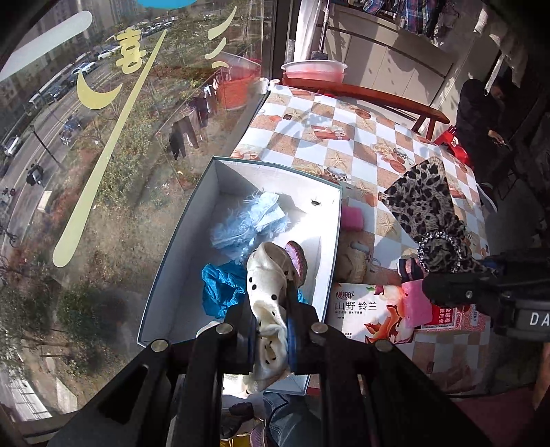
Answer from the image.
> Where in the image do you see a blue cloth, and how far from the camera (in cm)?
(222, 288), 26.9 centimetres
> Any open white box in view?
yes
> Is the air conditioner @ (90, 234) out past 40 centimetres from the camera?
I can't spot any air conditioner.
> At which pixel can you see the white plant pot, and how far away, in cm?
I can't find the white plant pot in this picture.
